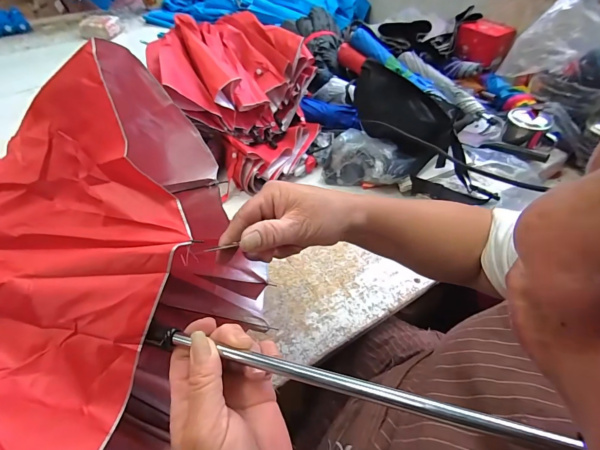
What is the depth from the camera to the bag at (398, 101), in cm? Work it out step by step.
Edges: (355, 88), (450, 144)
Real size parallel to the image plane ≈ 22.5 cm
Apparent size = sqrt((450 - 355)^2 + (144 - 88)^2) = 110 px
Focal length ≈ 330 px
Depth = focal length * real size / apparent size = 330 * 22.5 / 110 = 67.5 cm
